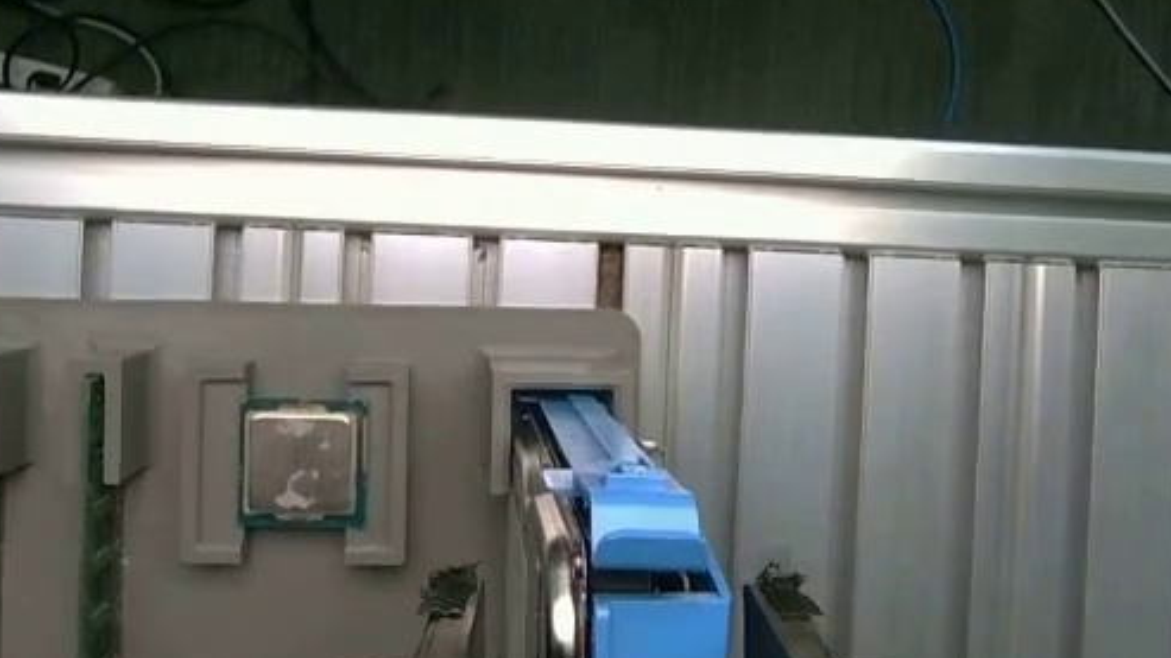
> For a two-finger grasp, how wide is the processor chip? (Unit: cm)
3.3 cm
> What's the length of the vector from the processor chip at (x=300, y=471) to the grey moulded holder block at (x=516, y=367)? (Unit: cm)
7.0 cm
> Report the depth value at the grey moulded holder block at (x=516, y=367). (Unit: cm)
26.1 cm
